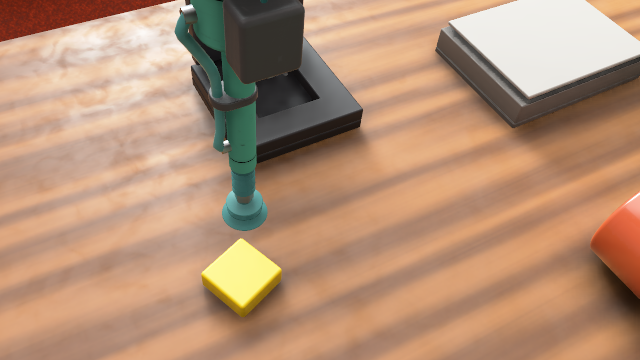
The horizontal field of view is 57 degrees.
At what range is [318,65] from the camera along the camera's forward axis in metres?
0.661

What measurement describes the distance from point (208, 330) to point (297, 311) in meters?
0.076

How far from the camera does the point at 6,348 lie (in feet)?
1.514

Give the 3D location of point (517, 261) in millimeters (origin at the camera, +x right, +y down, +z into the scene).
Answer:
(185, 76, 549)

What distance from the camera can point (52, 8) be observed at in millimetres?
1345

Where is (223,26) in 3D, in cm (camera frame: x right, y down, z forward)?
(-4.5, -7.2, 27.6)

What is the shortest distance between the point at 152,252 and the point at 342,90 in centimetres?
26.3

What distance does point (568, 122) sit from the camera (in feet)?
2.211

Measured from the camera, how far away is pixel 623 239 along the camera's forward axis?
0.496m

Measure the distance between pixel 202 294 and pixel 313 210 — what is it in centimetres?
13.4

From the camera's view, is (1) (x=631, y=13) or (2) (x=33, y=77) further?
(1) (x=631, y=13)

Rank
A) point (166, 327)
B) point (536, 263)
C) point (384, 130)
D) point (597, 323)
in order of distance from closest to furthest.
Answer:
1. point (166, 327)
2. point (597, 323)
3. point (536, 263)
4. point (384, 130)

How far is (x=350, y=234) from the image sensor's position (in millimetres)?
554

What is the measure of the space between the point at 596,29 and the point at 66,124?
62.4 centimetres

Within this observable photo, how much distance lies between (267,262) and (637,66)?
51.6 cm

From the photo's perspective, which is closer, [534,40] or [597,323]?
[597,323]

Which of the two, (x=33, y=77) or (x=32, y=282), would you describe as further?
(x=33, y=77)

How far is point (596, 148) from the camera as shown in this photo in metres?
0.651

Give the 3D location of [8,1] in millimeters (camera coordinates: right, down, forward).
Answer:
(-682, -391, 1284)

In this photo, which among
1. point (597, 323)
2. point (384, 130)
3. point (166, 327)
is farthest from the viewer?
point (384, 130)

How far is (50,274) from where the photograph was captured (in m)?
0.504

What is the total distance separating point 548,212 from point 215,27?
0.431 m

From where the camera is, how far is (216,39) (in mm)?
283
